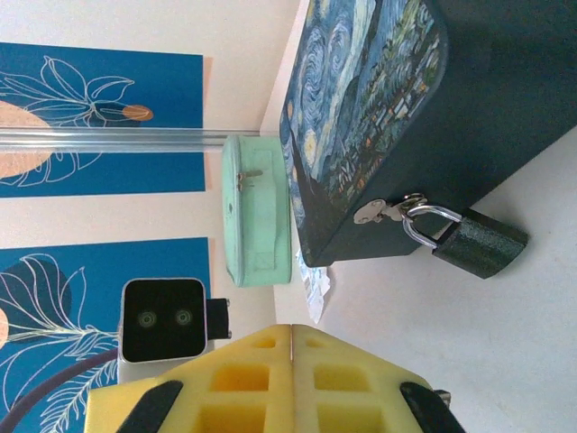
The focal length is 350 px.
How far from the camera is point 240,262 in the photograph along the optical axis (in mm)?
554

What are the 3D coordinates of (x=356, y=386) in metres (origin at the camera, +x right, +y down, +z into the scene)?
(0.015, 0.036, 0.073)

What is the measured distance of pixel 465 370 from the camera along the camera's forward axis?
0.648 feet

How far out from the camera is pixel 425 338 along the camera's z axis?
233mm

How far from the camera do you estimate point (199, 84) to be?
2.134 ft

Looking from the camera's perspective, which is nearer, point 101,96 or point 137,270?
point 101,96

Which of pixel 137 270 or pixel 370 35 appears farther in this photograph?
pixel 137 270

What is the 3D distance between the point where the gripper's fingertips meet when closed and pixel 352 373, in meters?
0.025

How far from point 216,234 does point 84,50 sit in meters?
0.425

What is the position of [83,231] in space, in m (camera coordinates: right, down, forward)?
(-0.426, 0.034, 0.740)

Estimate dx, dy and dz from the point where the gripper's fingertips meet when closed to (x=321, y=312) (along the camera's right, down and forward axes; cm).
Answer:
(4.2, 8.4, 33.5)

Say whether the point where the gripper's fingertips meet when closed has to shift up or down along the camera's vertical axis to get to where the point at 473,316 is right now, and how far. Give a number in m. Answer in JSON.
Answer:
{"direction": "down", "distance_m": 0.021}

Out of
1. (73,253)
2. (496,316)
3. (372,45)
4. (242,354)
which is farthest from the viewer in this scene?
(73,253)

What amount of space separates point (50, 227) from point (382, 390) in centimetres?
83.5

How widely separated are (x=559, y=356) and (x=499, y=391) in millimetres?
43

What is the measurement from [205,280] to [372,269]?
53.8 centimetres

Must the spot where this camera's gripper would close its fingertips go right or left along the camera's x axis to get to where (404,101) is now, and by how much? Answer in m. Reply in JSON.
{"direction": "right", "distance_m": 0.037}

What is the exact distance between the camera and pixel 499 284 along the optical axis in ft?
0.570

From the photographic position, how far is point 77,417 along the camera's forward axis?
65.4 centimetres

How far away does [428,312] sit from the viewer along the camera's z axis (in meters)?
0.230

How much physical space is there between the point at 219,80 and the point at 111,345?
0.555 metres

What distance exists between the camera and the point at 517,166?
6.14 inches

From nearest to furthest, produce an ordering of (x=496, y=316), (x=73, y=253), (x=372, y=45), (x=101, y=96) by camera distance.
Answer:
(x=372, y=45) < (x=496, y=316) < (x=101, y=96) < (x=73, y=253)

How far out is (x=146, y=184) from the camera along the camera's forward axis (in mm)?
794

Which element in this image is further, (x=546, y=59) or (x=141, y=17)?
(x=141, y=17)

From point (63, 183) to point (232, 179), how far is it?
1.434 feet

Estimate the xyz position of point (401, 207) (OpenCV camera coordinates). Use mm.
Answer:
(54, -4, 166)
